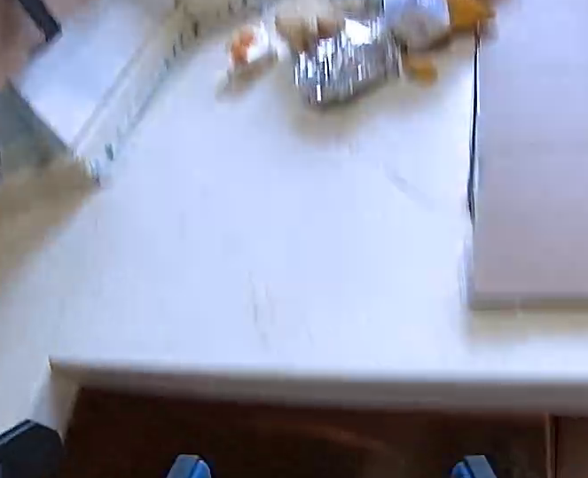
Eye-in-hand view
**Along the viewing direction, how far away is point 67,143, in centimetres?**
48.4 centimetres, roughly.

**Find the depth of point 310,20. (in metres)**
Somewhere near 0.431 metres.

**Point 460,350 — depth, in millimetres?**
I'd say 242 millimetres.

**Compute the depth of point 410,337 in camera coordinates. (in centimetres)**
Looks like 25.8 centimetres.

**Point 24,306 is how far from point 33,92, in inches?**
Around 7.6 inches.

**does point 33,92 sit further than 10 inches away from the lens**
yep

